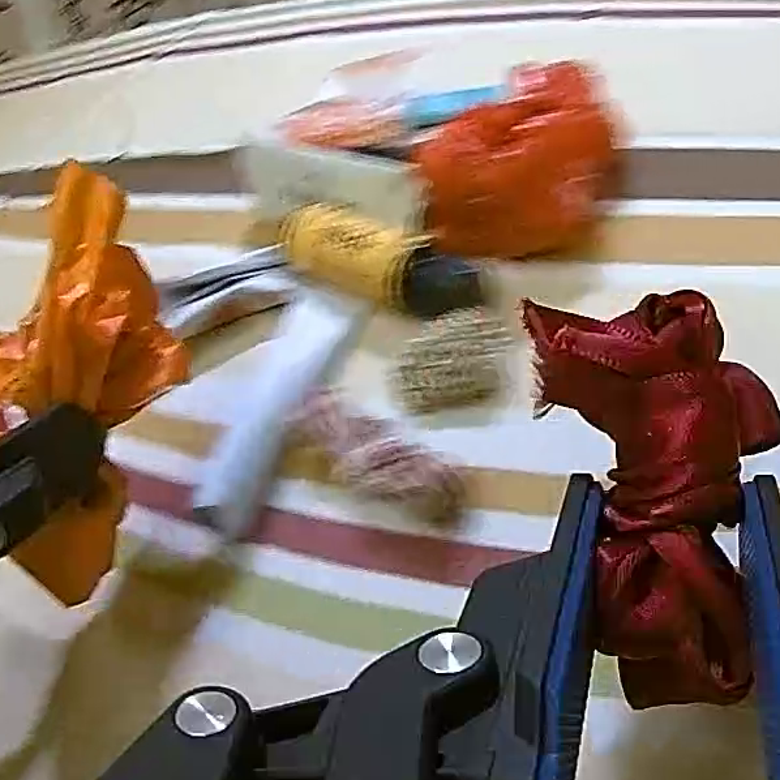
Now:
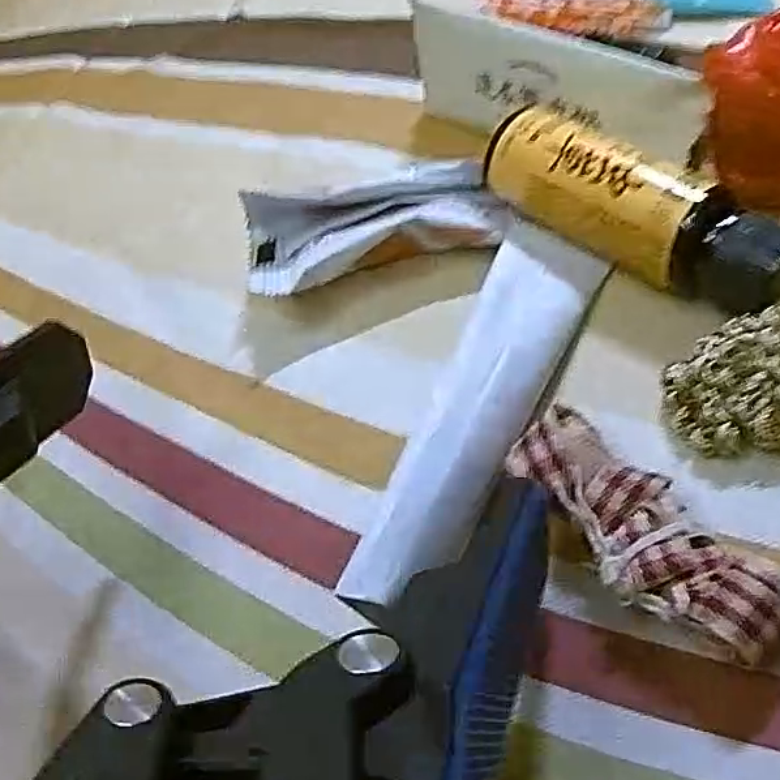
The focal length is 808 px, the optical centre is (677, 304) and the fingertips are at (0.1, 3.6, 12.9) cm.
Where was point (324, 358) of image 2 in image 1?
[186, 388]
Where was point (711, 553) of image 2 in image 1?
[396, 459]
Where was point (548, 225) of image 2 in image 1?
[328, 281]
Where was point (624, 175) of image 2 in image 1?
[363, 243]
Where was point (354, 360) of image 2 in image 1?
[203, 386]
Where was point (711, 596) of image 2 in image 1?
[394, 483]
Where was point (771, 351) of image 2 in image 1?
[448, 340]
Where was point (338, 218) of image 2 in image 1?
[195, 293]
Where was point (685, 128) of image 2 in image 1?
[410, 204]
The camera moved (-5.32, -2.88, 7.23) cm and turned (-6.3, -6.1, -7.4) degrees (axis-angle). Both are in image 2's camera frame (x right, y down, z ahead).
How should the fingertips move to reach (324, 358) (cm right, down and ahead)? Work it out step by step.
Match in image 1: (186, 388)
Lens distortion: significant, but it mostly cancels in the depth
Without the rotation = (186, 388) rotated by (6.3, 6.1, 7.4) degrees = (297, 242)
Disparity in y = 242 − 358 = -116 px
Pixels from centre = 242 − 304 = -62 px
Depth = (focal length × move down − pixels from centre × move ahead) / disparity = (808 × (-2.88) − (-62) × 7.23) / (-116) = (-2327.04 − (-448.26)) / (-116) = -1878.78 / (-116) = 16.2 cm
Right of the camera ≈ -7.6 cm
Down from the camera ≈ 1.2 cm
From the fingertips = (right, down, depth) − fingertips = (-7.6, 1.2, 16.2) − (0.1, 3.6, 12.9) = (-7.7, -2.4, 3.3) cm
Is that point where the fingertips would close? no
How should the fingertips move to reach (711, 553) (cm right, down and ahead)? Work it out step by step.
Match in image 1: (396, 459)
Lens distortion: too large to triangulate
Depth by eye ≈ 11.7 cm
Right of the camera = (x − centre x) × depth / focal length = (711 − 677) × 11.7 / 808 = 0.5 cm
Down from the camera = (y − centre y) × depth / focal length = (553 − 304) × 11.7 / 808 = 3.6 cm
From the fingertips = (right, down, depth) − fingertips = (0.5, 3.6, 11.7) − (0.1, 3.6, 12.9) = (0.4, 0.0, -1.2) cm
Is that point where the fingertips would close? yes
